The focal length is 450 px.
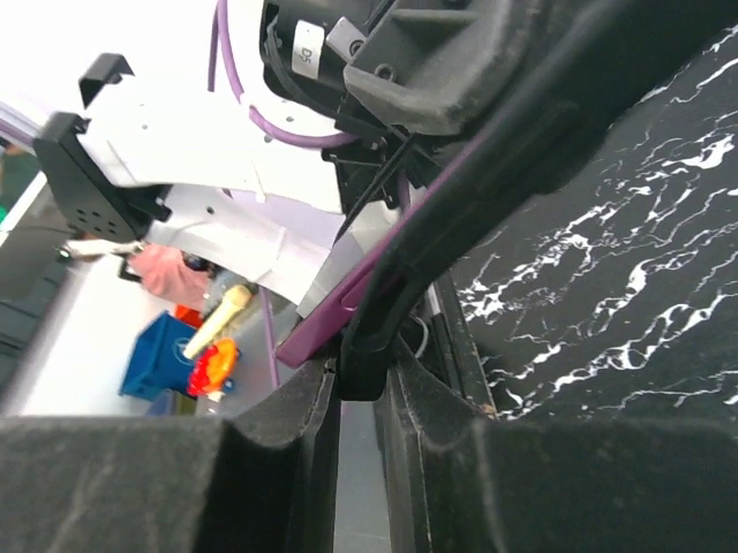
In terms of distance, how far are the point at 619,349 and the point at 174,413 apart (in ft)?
6.87

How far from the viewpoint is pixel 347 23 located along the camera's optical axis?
14.6 cm

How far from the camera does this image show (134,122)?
294 mm

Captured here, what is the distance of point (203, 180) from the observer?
1.037ft

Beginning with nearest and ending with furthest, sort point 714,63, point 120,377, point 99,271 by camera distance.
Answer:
point 714,63, point 120,377, point 99,271

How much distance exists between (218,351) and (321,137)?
0.69 m

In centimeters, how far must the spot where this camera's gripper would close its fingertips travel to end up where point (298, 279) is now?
30.8

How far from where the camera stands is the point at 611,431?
0.112ft

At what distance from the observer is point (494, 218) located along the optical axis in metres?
0.07

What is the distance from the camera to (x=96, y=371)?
2.24 meters

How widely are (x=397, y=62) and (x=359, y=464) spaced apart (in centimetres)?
50.3

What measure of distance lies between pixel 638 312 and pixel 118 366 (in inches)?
98.91

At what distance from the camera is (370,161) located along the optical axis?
0.26 metres

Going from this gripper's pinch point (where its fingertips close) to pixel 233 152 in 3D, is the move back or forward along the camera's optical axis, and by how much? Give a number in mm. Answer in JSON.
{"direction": "forward", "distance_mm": 142}

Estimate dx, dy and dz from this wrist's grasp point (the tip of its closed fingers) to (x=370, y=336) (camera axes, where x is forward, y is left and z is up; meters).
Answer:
(-0.046, -0.002, 0.007)

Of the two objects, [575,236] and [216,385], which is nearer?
[575,236]

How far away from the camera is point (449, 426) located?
0.07 meters

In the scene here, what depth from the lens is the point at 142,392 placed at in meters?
2.21

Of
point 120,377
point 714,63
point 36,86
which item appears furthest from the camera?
point 120,377

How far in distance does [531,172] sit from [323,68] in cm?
18.2

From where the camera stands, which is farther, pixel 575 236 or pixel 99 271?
pixel 99 271

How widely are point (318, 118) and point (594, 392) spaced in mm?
325

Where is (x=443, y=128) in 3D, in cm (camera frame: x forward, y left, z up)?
(8.6, -1.4, 2.9)

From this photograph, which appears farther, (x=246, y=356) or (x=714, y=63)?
(x=246, y=356)

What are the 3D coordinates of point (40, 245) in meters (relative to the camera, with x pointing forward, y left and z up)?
(0.829, 0.609, 0.065)

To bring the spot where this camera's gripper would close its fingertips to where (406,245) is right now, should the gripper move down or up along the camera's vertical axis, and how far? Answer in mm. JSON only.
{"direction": "up", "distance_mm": 26}

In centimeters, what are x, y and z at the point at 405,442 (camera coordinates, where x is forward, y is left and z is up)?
(6.5, -0.5, -2.3)
